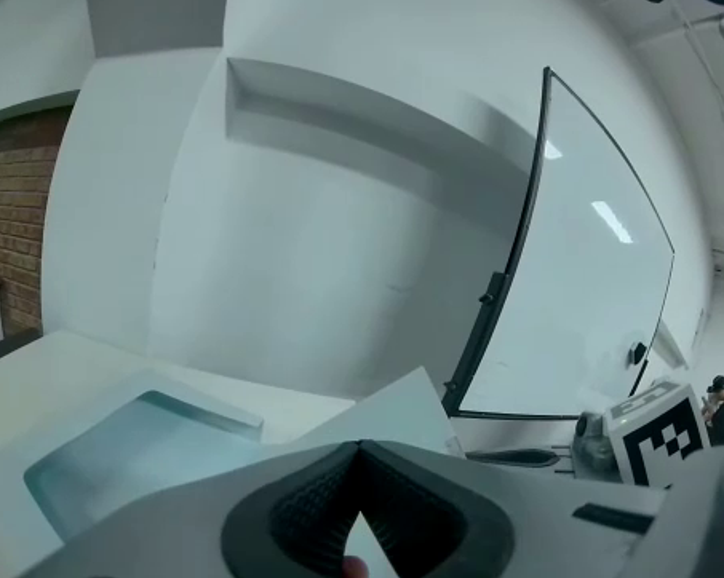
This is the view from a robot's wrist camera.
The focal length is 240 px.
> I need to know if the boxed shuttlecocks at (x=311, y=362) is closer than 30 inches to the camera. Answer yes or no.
not in the image
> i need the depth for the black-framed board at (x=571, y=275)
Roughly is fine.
~20 inches
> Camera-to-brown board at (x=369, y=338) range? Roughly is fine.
not found
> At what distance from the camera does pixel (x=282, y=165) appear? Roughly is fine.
~25 inches
